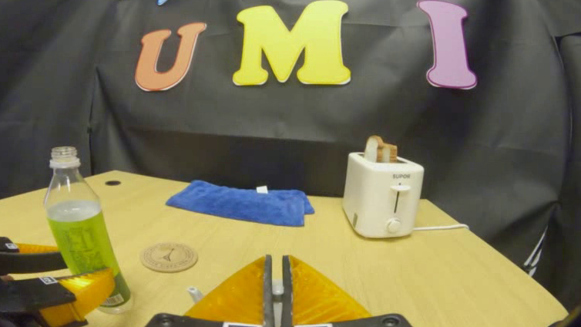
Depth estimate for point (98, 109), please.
85.0 cm
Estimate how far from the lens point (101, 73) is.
80.6 cm
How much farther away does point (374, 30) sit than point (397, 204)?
14.7 cm
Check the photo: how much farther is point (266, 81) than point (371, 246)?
27.1 cm
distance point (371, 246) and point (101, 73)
127.0 cm
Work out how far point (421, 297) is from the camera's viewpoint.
25.0 cm
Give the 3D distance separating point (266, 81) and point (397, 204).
53.3 cm
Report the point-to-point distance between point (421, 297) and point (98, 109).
131.6 cm
